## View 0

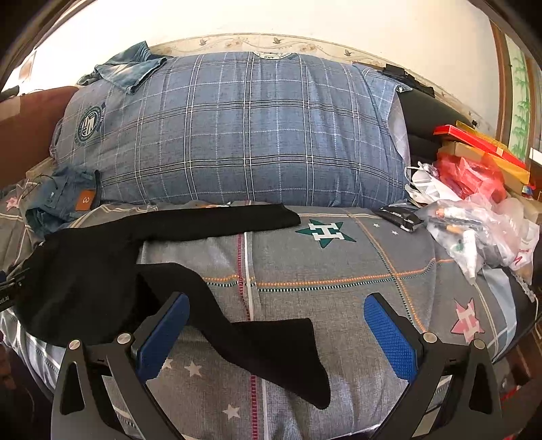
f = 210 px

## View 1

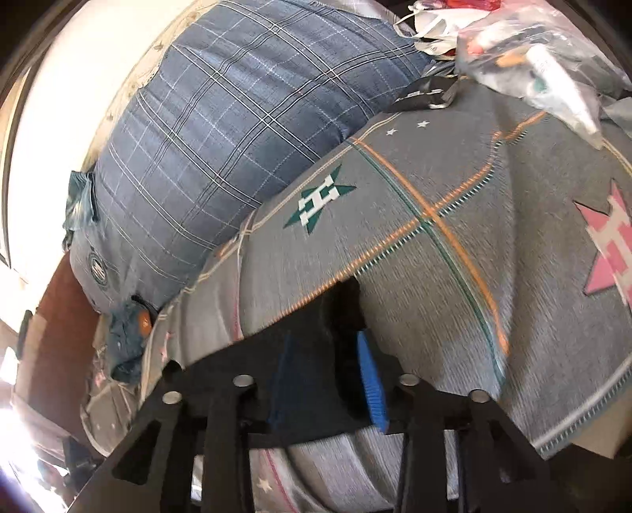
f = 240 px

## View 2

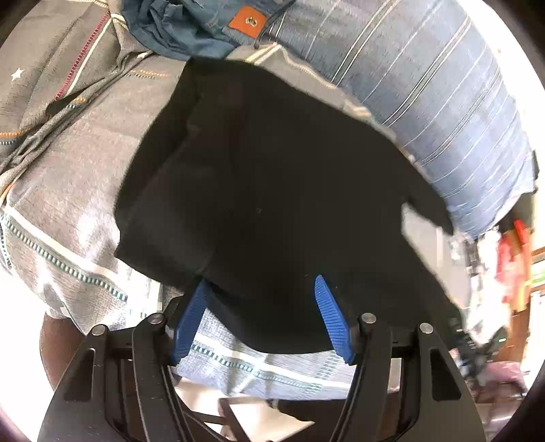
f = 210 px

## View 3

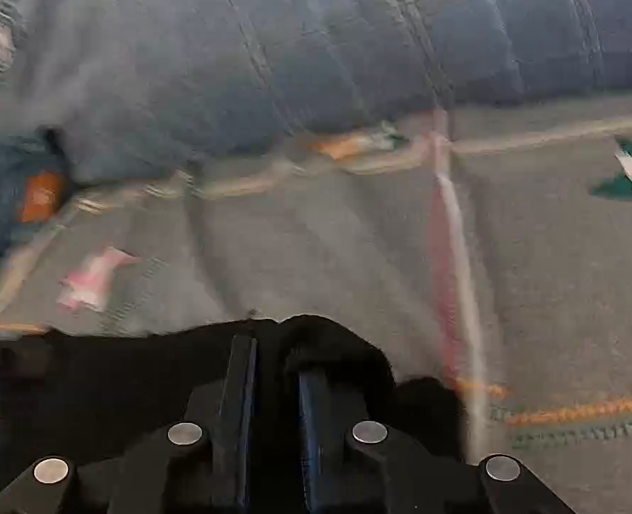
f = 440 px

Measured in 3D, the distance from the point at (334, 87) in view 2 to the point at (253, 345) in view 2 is 0.403m.
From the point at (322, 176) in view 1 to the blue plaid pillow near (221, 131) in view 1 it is 0.248m.
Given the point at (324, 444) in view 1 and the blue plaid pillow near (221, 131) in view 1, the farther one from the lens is the blue plaid pillow near (221, 131) in view 1.
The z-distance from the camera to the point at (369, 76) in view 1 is 0.330m.
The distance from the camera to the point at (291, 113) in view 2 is 0.182m.
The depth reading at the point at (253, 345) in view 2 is 0.136m.
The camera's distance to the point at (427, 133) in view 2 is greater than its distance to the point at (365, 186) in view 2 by 0.139m.
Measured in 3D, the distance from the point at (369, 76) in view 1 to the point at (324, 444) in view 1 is 0.521m.
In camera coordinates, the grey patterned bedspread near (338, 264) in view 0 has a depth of 0.306m.
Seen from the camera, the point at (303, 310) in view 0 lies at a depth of 0.236m.
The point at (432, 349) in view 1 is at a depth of 0.133m.
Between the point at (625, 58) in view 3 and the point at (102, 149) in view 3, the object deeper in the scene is the point at (102, 149) in view 3.
